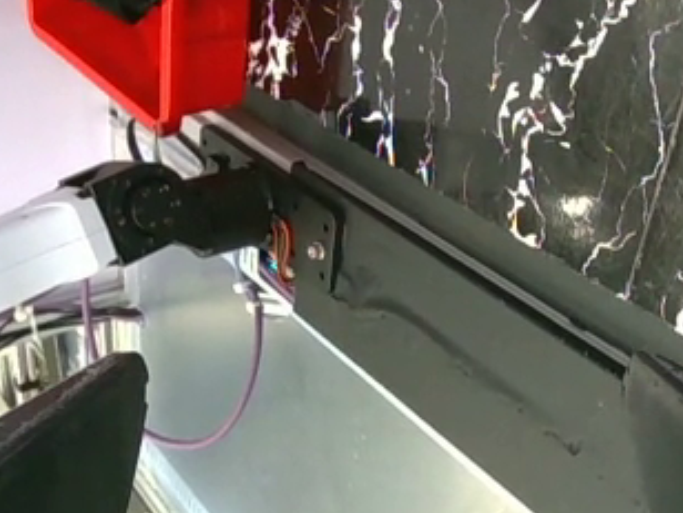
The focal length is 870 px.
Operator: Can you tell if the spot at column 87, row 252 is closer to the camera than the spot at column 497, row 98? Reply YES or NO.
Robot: NO
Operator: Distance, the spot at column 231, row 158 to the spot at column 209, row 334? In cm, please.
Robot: around 20.8 cm
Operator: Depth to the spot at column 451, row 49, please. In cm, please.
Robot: around 50.2 cm
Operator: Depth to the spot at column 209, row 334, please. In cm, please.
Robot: around 86.1 cm
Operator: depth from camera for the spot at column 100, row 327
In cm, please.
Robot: around 108.0 cm
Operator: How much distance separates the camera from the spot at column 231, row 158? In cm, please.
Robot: around 73.0 cm
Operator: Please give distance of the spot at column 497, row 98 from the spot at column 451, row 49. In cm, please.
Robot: around 4.5 cm
